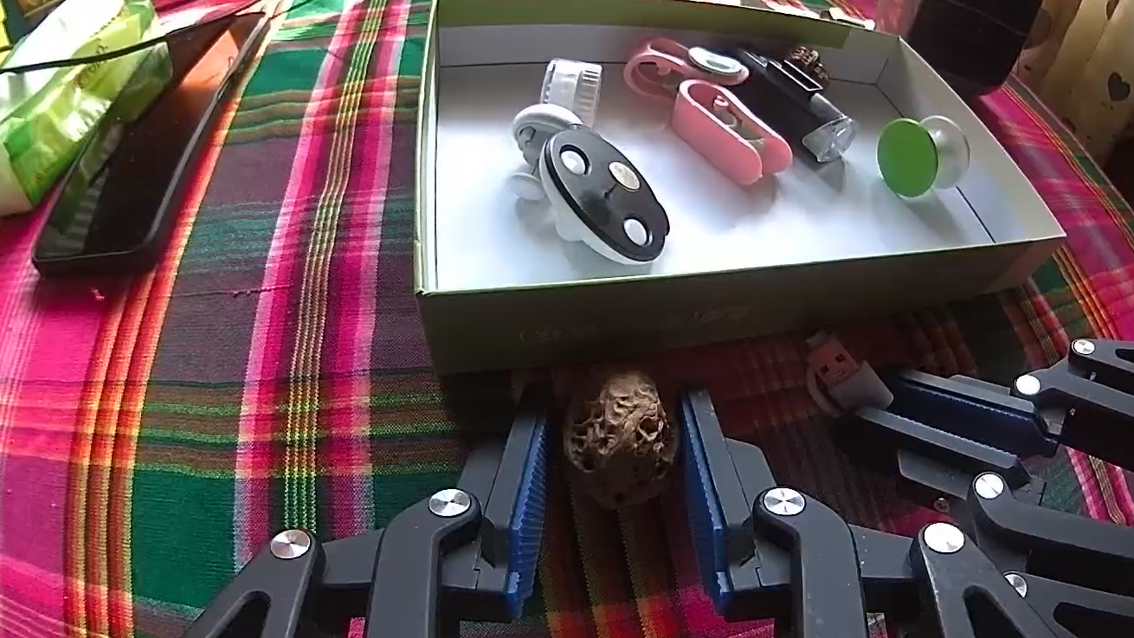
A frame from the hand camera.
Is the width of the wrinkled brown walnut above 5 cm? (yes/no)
No.

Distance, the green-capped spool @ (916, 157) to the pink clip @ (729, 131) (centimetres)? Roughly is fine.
Roughly 9 cm.

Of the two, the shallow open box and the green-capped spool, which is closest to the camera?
Looks like the shallow open box.

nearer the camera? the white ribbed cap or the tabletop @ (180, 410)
The tabletop.

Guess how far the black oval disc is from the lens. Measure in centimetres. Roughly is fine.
15 cm.

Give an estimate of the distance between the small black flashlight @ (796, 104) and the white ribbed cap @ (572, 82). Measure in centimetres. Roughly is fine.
It's about 9 cm.

